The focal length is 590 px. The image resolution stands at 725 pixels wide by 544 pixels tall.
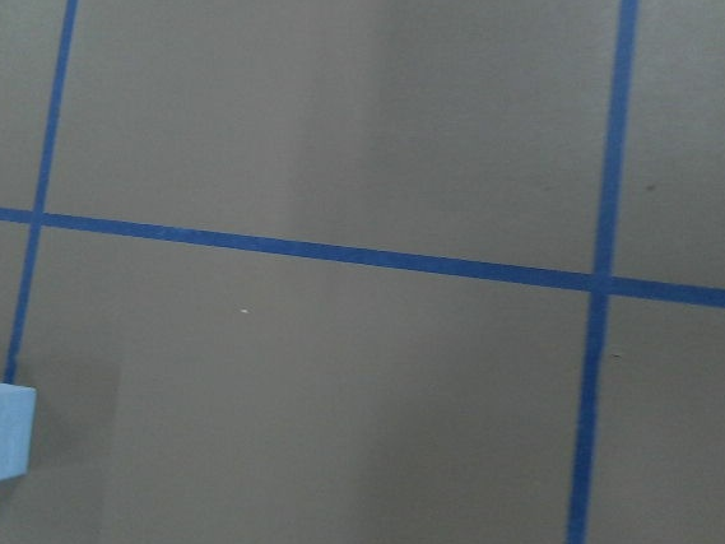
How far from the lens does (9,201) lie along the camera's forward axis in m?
0.425

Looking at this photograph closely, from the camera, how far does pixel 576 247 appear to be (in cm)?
32.9

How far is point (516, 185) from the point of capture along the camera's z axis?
0.341 m

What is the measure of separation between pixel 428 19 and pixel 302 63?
3.30 inches

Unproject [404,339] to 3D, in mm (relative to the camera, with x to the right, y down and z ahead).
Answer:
(25, 40, 346)

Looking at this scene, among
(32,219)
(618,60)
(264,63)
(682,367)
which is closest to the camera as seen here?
(682,367)

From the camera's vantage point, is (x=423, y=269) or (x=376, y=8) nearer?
(x=423, y=269)

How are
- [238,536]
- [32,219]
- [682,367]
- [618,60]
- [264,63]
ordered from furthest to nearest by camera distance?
[32,219]
[264,63]
[238,536]
[618,60]
[682,367]

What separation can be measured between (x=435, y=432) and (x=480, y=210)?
13.1 centimetres

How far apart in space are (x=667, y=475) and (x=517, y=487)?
0.249 feet

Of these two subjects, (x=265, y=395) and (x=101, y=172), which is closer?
(x=265, y=395)

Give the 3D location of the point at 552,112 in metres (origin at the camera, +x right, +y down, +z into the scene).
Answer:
(0.109, -0.092, 0.340)

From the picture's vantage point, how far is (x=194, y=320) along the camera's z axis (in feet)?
1.247

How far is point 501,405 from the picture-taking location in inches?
12.96

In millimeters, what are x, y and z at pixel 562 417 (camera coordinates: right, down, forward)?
(109, 79, 321)

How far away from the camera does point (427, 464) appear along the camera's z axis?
1.099ft

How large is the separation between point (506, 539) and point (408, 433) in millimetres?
77

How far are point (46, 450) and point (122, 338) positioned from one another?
95mm

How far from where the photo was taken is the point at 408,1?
368 millimetres

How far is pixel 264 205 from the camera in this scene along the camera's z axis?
37.7 cm

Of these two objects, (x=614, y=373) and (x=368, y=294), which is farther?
(x=368, y=294)

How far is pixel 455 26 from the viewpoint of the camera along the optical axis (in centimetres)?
36.0

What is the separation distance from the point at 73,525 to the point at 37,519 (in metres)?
0.029
